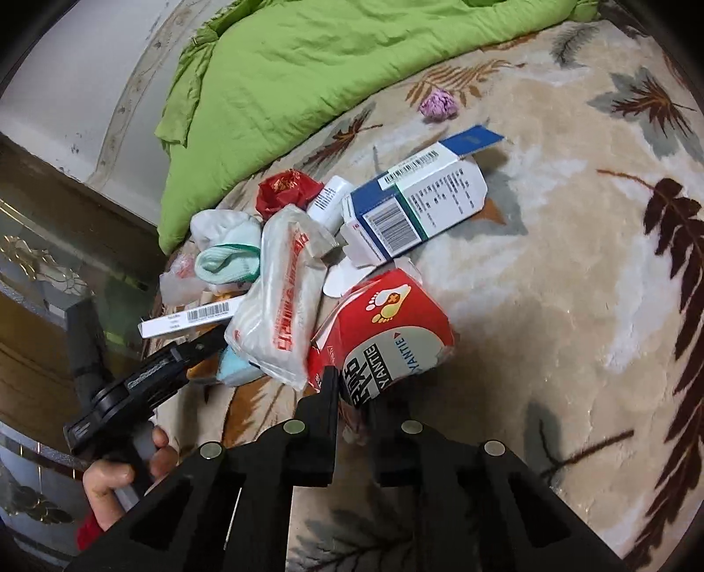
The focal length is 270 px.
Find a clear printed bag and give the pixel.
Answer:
(281, 304)

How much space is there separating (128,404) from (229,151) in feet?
1.543

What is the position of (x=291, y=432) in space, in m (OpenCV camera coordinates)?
(-0.017, 0.040, 0.076)

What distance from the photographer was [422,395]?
116 millimetres

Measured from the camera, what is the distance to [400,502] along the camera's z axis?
95mm

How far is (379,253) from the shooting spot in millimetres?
159

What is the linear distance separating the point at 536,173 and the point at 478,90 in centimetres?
12.7

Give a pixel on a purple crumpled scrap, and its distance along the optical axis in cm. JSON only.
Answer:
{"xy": [437, 103], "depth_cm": 17.6}

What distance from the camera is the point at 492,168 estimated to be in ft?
0.455

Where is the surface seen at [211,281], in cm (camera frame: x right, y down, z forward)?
(-10.4, -1.7, 18.8)

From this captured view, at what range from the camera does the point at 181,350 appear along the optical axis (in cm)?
16.8

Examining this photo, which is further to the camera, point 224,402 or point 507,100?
point 224,402

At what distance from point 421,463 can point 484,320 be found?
0.244ft

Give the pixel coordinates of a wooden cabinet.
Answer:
(39, 272)

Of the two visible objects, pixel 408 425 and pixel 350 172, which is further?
pixel 350 172

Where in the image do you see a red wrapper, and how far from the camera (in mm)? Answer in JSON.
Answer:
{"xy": [285, 191], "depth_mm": 253}

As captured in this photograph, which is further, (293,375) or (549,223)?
(293,375)

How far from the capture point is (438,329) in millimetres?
101

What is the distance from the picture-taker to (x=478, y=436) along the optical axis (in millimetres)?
90

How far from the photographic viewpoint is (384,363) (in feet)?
0.334

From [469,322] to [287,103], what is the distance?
43.4 cm
